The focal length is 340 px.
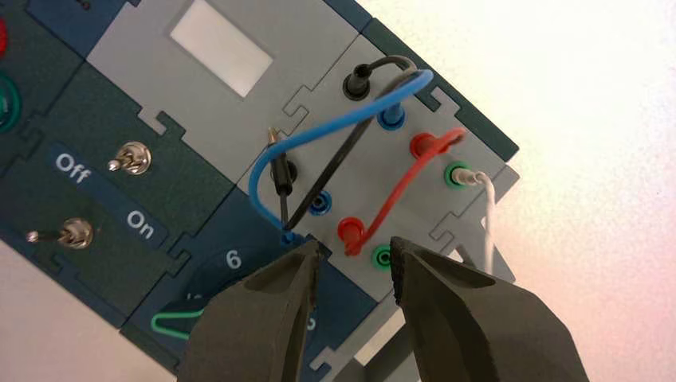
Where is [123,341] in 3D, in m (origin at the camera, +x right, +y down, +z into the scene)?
(-0.181, 0.130, 0.286)

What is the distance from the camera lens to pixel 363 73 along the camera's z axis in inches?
5.56

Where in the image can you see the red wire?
(398, 186)

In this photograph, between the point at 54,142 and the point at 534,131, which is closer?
the point at 54,142

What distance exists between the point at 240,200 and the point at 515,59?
0.22 metres

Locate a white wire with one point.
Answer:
(489, 207)

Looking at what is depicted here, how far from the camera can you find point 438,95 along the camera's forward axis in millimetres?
171

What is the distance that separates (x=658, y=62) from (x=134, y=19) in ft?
1.14

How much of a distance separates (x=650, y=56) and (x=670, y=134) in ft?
0.20

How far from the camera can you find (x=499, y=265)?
180mm

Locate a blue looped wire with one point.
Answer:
(320, 132)

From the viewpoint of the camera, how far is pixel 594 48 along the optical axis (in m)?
0.25

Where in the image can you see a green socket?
[383, 256]

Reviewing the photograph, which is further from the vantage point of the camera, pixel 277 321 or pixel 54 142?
pixel 54 142

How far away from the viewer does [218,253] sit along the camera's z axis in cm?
18.3

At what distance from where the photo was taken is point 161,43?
0.17m

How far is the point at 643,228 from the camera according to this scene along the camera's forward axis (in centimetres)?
26.3

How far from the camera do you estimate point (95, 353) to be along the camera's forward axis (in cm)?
28.8

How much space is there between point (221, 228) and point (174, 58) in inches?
3.57

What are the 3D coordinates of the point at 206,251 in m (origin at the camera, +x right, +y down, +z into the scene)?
(-0.070, 0.034, 0.183)

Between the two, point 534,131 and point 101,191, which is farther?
point 534,131

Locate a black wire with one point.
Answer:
(335, 162)
